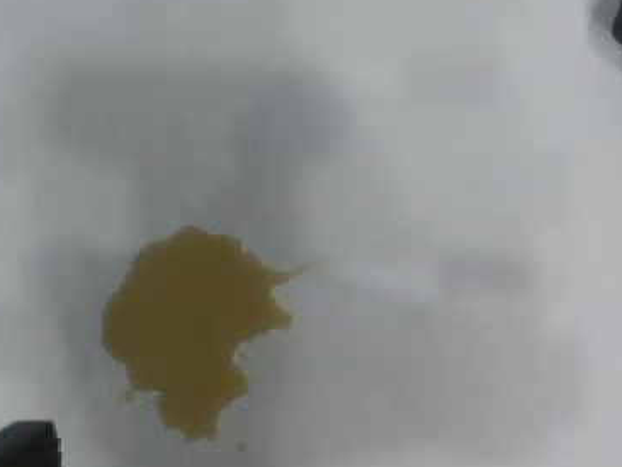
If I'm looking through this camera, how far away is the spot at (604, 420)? The spot at (604, 420) appears at a camera distance of 0.231 m.
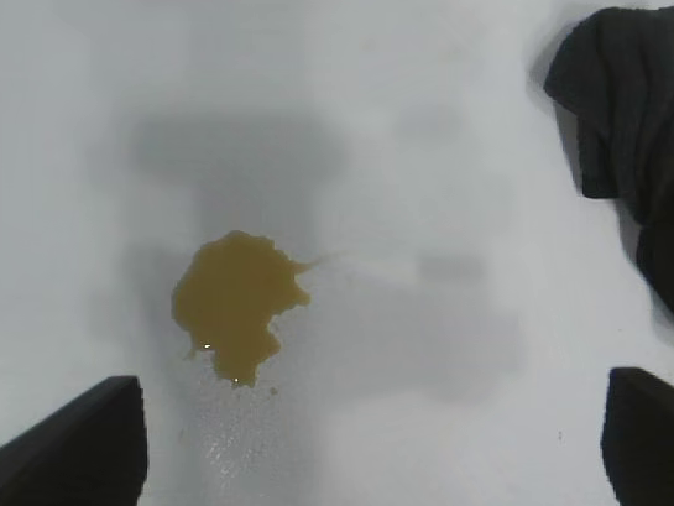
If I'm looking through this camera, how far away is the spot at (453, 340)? The spot at (453, 340) appears at a camera distance of 0.245 m.
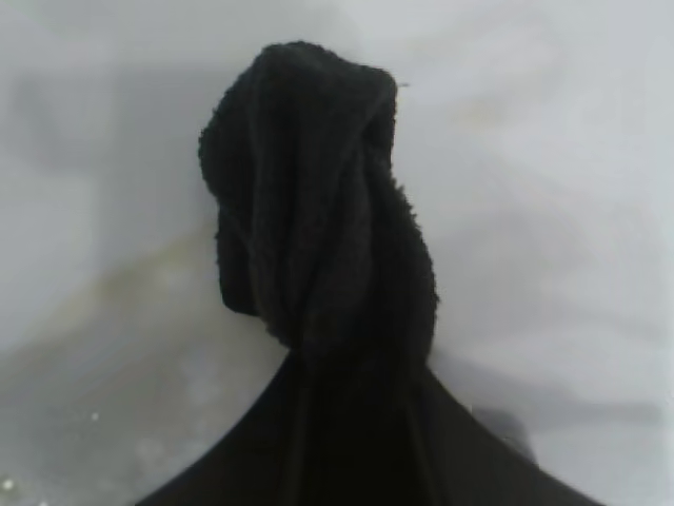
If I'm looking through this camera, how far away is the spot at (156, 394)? The spot at (156, 394) appears at a camera distance of 0.134 m.
